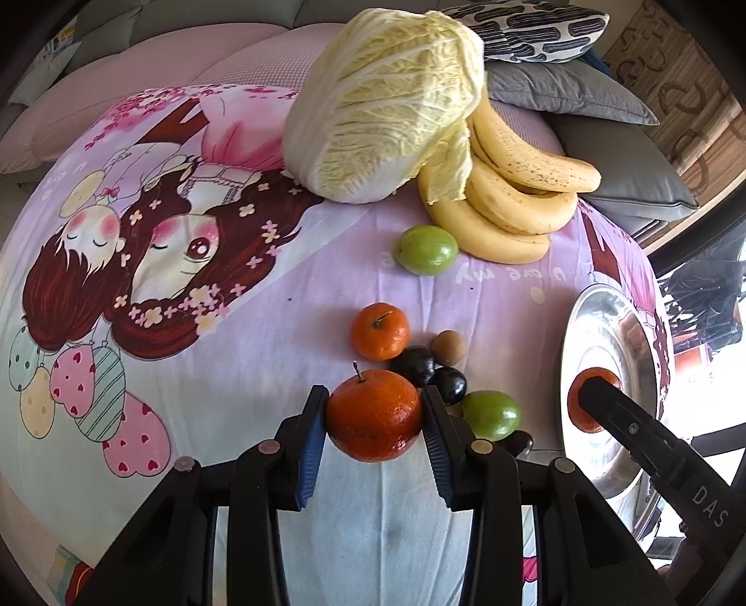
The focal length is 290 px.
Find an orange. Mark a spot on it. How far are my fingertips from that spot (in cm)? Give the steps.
Where the fingertips would meet: pixel (371, 394), depth ≈ 13.1 cm
Orange: pixel (374, 415), depth ≈ 9.9 cm
Ahead = object depth − fingertip depth = 9.9 − 13.1 = -3.2 cm
Right of the fingertips ≈ 0.1 cm
Down from the fingertips ≈ -0.1 cm
Straight-line distance = √(ahead² + right² + down²) = √((-3.2)² + 0.1² + (-0.1)²) = 3.2 cm
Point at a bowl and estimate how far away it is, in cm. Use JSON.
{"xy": [606, 327], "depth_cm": 25.9}
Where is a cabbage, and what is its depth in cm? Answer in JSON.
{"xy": [387, 103], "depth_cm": 12.0}
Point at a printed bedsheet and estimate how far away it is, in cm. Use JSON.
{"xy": [233, 354], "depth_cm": 17.2}
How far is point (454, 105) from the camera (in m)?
0.122
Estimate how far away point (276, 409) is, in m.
0.168
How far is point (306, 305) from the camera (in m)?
0.194
